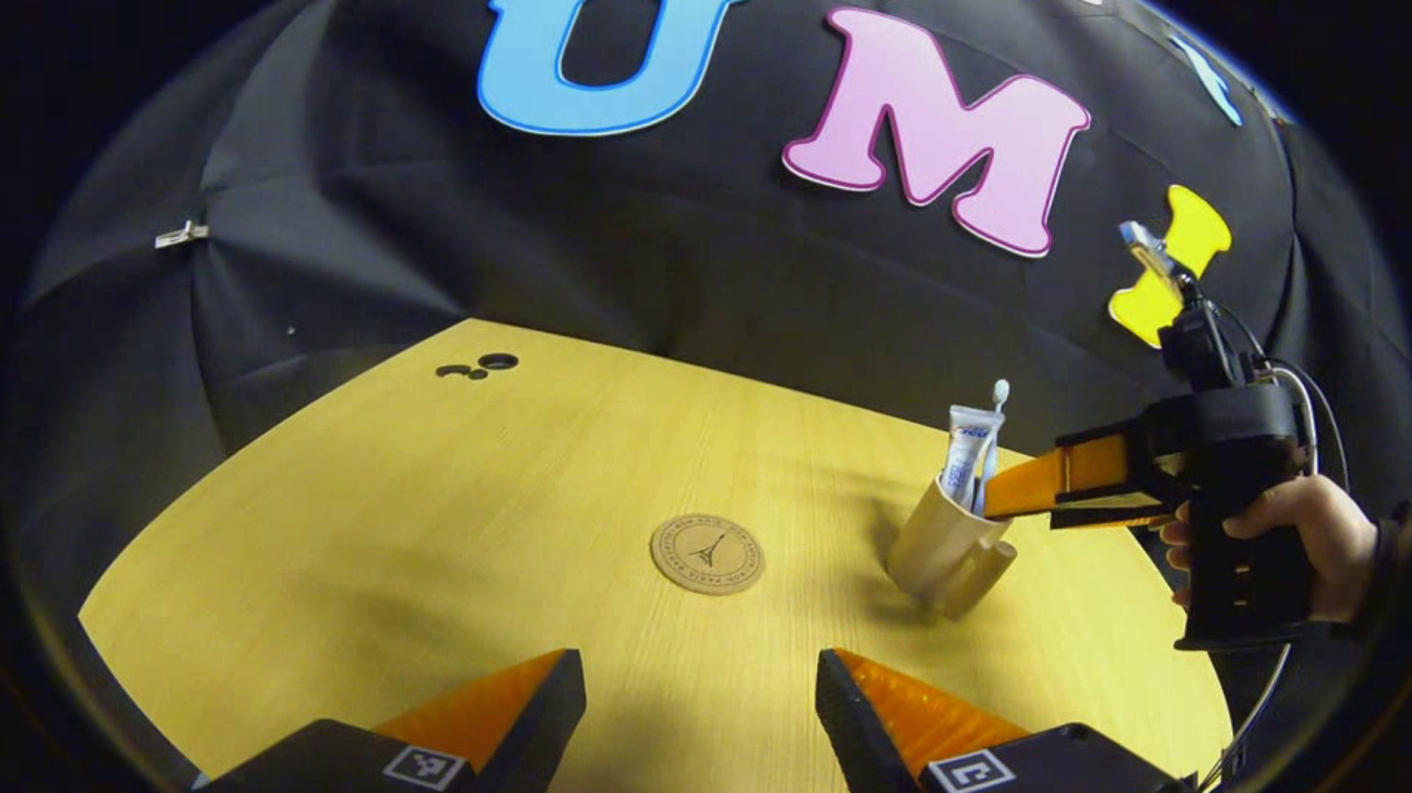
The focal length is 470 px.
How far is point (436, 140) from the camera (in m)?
0.417
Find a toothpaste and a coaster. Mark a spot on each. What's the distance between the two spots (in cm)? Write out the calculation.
Toothpaste: pixel (966, 446), depth ≈ 36.0 cm
Coaster: pixel (708, 555), depth ≈ 36.4 cm
Difference across the image ≈ 23.9 cm
Depth difference = 36.4 - 36.0 = 0.4 cm
Total distance = √(difference across the image² + depth difference²) = √(23.9² + 0.4²) = 23.9 cm
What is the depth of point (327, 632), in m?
0.207
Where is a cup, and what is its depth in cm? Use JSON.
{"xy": [948, 552], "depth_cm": 34.4}
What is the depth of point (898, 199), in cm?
45.9
